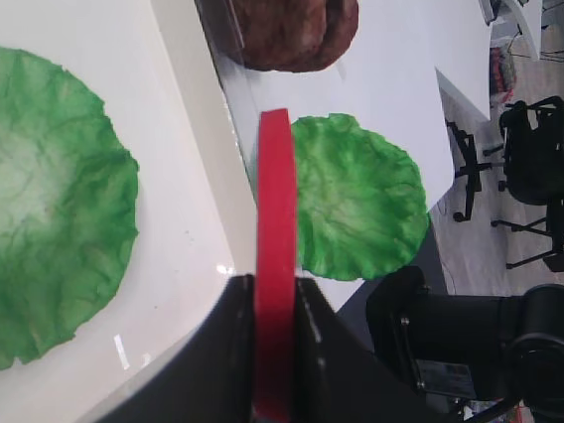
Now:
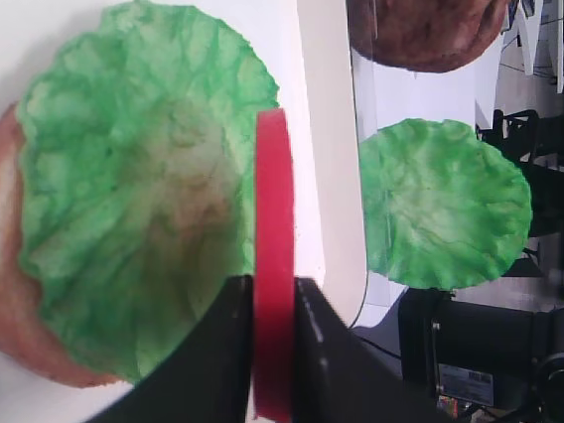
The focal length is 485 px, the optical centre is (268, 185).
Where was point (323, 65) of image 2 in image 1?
[192, 77]
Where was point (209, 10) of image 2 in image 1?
[40, 42]
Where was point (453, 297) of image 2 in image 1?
[428, 291]
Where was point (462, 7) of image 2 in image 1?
[302, 6]
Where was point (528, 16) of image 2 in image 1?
[523, 3]
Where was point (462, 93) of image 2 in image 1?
[417, 88]
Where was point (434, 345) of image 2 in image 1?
[407, 341]
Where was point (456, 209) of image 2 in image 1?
[359, 197]
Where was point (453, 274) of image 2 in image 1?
[372, 262]
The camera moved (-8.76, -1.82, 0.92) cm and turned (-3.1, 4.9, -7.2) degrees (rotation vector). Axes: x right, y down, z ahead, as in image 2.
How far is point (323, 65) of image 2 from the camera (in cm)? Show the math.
Match in image 1: (192, 77)
Lens distortion: small
With the camera's turn undone = (192, 77) rotated by (3.1, -4.9, 7.2) degrees = (164, 35)
Parallax in x = 164 - 323 = -159 px
Pixels from centre = 164 - 268 = -104 px
Depth = (focal length × move right - pixels from centre × move ahead) / parallax = (485 × (-8.76) - (-104) × 0.92) / (-159) = (-4248.6 - (-95.68)) / (-159) = -4152.92 / (-159) = 26.1 cm
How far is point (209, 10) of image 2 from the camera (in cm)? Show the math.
Match in image 1: (40, 42)
Lens distortion: small
With the camera's turn undone = (40, 42) rotated by (3.1, -4.9, 7.2) degrees = (5, -26)
Parallax in x = 5 - 209 = -204 px
Pixels from centre = 5 - 268 = -263 px
Depth = (focal length × move right - pixels from centre × move ahead) / parallax = (485 × (-8.76) - (-263) × 0.92) / (-204) = (-4248.6 - (-241.96)) / (-204) = -4006.64 / (-204) = 19.6 cm
